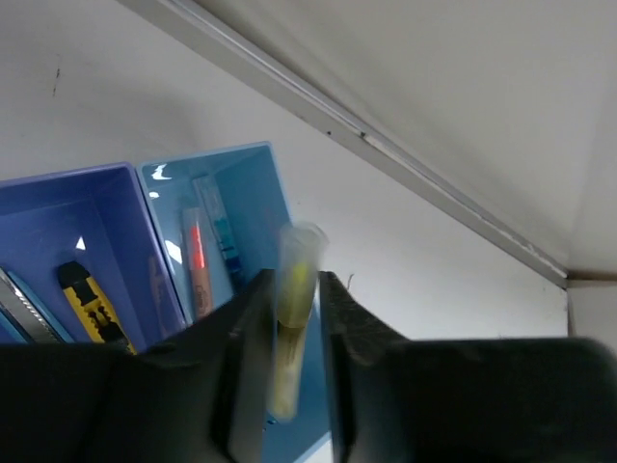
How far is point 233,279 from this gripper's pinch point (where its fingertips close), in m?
0.112

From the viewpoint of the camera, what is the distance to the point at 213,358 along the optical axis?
0.216 feet

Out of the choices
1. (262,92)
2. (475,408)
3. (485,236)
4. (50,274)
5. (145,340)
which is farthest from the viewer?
(485,236)

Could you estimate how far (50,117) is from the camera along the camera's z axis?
0.663 feet

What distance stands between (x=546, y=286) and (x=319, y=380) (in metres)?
0.559

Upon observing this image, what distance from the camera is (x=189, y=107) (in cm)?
25.4

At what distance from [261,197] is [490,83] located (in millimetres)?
207

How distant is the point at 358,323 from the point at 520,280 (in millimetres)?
562

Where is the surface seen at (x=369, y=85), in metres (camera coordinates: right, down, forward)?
(0.051, -0.131, 0.326)

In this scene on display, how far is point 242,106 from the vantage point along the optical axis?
281mm

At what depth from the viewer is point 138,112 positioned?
23.2 cm

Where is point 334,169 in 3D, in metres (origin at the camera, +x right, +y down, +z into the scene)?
(0.020, -0.060, 0.335)

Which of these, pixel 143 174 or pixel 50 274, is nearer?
pixel 143 174

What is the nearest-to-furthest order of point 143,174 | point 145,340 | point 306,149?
point 143,174 < point 145,340 < point 306,149

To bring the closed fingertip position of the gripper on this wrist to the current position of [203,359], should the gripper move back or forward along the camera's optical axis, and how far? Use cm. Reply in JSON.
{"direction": "back", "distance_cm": 8.5}

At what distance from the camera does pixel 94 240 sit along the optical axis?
20.4cm

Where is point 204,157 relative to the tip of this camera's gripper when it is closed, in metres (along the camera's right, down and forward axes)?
(-0.046, -0.055, 0.035)

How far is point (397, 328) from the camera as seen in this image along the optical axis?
0.369m

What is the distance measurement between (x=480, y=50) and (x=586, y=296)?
0.661 m

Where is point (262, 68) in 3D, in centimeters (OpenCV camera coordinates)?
(-3.9, -13.4, 29.9)

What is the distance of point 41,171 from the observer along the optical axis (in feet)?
0.648

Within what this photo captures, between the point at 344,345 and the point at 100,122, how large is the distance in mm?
211

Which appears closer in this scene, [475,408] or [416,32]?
[475,408]

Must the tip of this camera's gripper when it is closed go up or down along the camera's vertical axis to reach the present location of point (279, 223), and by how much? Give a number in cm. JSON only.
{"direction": "up", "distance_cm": 2.4}

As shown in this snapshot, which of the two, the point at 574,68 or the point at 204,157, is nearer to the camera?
the point at 204,157

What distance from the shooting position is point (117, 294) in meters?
0.209

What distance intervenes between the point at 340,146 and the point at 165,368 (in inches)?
12.51
